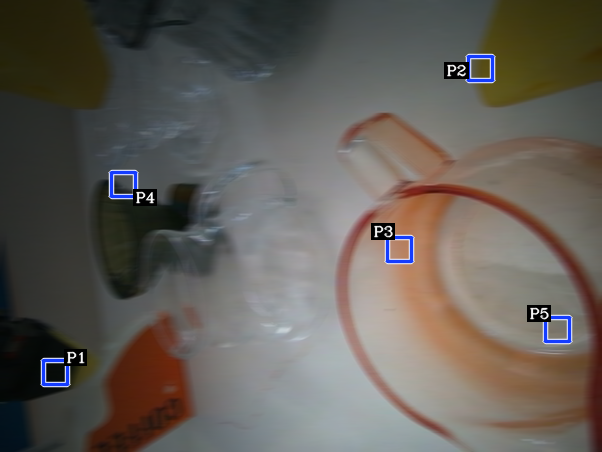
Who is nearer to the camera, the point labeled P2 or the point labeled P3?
point labeled P2
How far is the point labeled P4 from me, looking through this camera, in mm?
512
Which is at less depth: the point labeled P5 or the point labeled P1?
point labeled P5
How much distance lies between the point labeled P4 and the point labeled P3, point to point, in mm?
451
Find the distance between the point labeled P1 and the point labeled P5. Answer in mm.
390
